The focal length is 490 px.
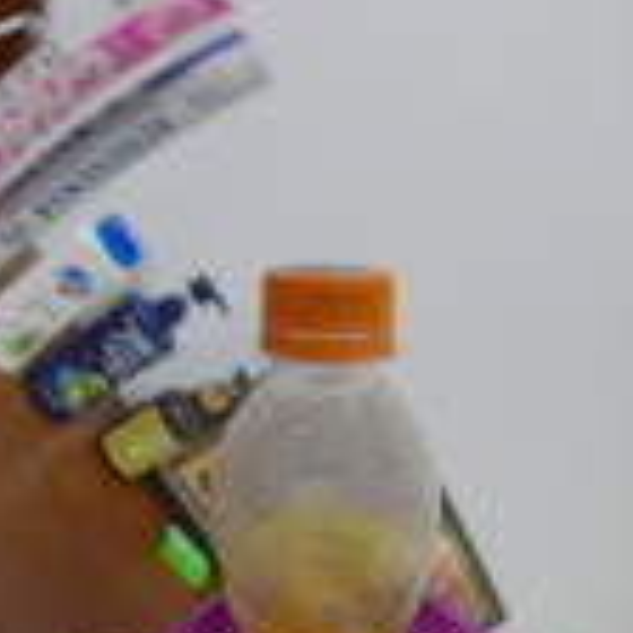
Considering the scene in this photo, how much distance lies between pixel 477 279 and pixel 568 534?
0.499 m

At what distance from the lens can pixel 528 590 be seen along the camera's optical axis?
2.525 feet

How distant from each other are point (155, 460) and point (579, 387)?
2.111 ft

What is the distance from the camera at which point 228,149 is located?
0.668m

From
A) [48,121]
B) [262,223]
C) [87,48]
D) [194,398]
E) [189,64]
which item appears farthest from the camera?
[262,223]

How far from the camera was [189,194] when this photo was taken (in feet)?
2.209

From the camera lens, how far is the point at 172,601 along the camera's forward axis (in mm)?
495

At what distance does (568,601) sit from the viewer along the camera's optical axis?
2.535ft

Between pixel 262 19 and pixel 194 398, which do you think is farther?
pixel 262 19

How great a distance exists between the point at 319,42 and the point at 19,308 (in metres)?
0.538

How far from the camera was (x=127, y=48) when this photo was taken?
0.301 meters

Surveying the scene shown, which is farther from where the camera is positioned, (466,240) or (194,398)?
(466,240)

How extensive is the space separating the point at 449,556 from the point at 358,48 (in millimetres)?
808

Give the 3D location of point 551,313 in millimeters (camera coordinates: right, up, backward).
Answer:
(358, 14, -699)

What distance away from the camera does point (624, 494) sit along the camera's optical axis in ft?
2.419

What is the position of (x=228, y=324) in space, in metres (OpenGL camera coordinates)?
(-0.125, -0.010, -0.700)

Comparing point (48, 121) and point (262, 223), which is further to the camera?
point (262, 223)

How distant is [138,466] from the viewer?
54.9 cm

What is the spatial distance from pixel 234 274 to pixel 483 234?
0.362m

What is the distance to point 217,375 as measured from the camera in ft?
2.317

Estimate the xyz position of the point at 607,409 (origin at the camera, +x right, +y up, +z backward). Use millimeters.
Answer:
(489, -140, -716)

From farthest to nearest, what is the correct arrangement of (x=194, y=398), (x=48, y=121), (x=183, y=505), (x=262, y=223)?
(x=262, y=223)
(x=183, y=505)
(x=194, y=398)
(x=48, y=121)

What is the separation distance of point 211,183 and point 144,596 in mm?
539
